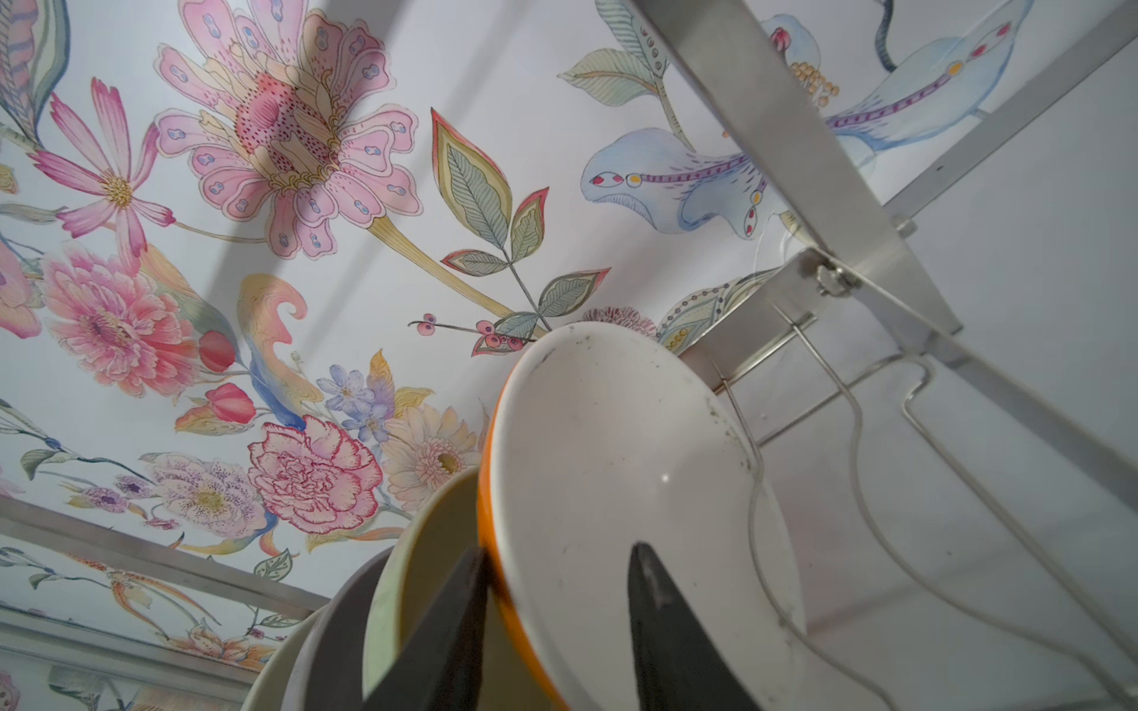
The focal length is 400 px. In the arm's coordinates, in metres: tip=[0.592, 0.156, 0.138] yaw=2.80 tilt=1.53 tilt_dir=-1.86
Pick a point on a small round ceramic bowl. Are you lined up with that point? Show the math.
Small round ceramic bowl: at (440, 534)
Going straight down, the gripper lands at: (550, 563)
Gap right in the picture ~ -0.049 m
Gap up in the picture ~ 0.029 m
Picture right, in the arm's axes = (cos(yaw), sin(yaw)) = (cos(2.80), sin(2.80)) = (-0.942, 0.335)
Picture up, in the arm's axes = (-sin(yaw), cos(yaw)) = (-0.335, -0.942)
Move = gap right * picture right + gap up * picture up = -0.049 * (-0.942, 0.335) + 0.029 * (-0.335, -0.942) = (0.036, -0.044) m
Goal = tip + move = (0.592, 0.156) + (0.036, -0.044) = (0.628, 0.112) m
Distance to move = sqrt(0.036**2 + (-0.044)**2) = 0.057 m
Lined up (within 0.02 m)? 0.057 >= 0.02, so no
